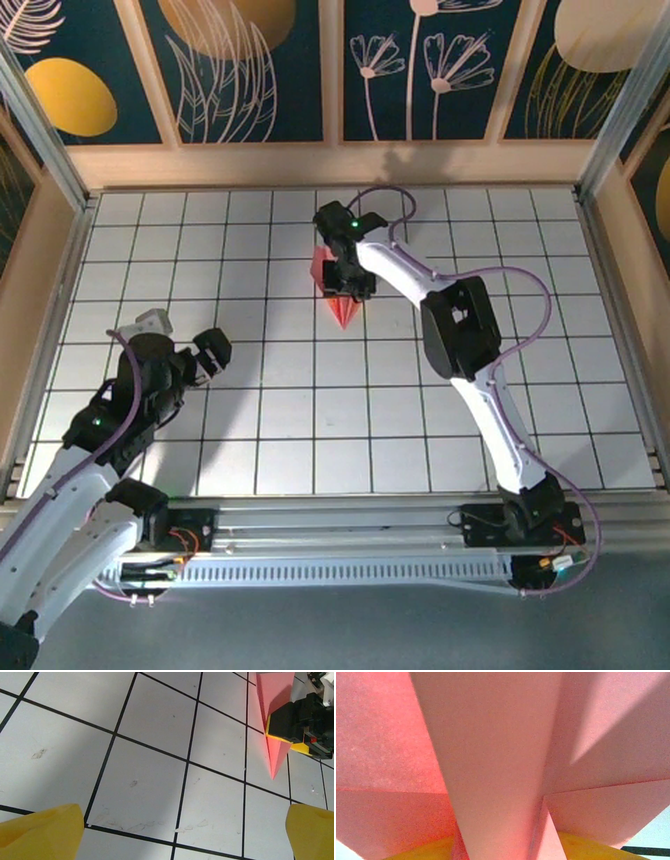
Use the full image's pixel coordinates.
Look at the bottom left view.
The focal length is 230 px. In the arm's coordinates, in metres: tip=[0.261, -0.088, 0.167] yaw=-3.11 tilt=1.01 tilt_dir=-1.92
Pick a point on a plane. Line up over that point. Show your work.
Plane: at (272, 692)
Where the gripper would land: (99, 828)
Gap right in the image ≈ 0.261 m
Gap up in the image ≈ 0.231 m
Image right, in the arm's axes = (cos(yaw), sin(yaw)) = (cos(-3.11), sin(-3.11)) = (-1.000, -0.032)
Image up, in the arm's axes = (-sin(yaw), cos(yaw)) = (0.032, -1.000)
Move = gap right × image right + gap up × image up = 0.261 × (-1.000, -0.032) + 0.231 × (0.032, -1.000) = (-0.254, -0.239) m
New position = tip + move = (0.261, -0.088) + (-0.254, -0.239) = (0.007, -0.327) m
Distance to move = √((-0.254)² + (-0.239)²) = 0.349 m
Lined up already (within 0.02 m)? 0.349 ≥ 0.02, so no
